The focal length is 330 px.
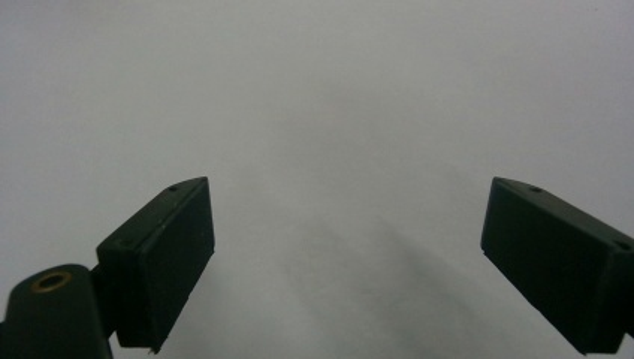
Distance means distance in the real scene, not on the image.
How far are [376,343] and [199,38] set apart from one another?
7.25 inches

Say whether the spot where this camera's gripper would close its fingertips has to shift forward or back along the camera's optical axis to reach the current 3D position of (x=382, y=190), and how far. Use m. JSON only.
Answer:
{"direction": "forward", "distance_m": 0.028}

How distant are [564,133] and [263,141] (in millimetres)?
141

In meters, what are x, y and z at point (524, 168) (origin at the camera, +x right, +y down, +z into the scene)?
(0.092, -0.005, 0.143)

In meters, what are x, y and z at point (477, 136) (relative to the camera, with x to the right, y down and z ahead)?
(0.076, -0.020, 0.152)

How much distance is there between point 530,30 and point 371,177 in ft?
0.450

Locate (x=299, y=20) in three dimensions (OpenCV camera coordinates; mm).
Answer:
(-10, -96, 196)

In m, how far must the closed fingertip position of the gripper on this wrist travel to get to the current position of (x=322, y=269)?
0.032

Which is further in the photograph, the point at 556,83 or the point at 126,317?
the point at 556,83

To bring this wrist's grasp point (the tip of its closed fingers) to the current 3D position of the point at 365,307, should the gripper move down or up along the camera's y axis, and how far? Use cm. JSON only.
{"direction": "down", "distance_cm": 4.0}

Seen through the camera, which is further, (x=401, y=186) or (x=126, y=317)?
(x=401, y=186)

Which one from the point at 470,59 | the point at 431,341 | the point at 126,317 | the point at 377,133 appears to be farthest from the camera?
the point at 470,59

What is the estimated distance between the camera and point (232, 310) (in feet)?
0.390

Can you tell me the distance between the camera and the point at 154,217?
70 mm

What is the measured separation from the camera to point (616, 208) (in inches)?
5.22

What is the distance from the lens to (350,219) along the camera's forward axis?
134 mm

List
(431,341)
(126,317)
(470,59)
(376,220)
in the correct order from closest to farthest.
(126,317) < (431,341) < (376,220) < (470,59)

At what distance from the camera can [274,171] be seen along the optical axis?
0.480 feet

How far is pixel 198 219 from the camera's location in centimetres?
8.3

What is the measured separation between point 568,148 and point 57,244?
226 mm

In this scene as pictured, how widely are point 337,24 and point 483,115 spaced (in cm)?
9.9

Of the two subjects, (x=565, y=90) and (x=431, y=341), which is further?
(x=565, y=90)

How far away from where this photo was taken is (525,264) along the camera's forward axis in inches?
3.18

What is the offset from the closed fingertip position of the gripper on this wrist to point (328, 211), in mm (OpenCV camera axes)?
(-4, 7, 24)

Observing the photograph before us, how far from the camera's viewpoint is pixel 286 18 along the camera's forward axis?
197 mm

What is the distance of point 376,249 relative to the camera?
0.128m

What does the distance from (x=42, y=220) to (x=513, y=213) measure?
0.178 metres
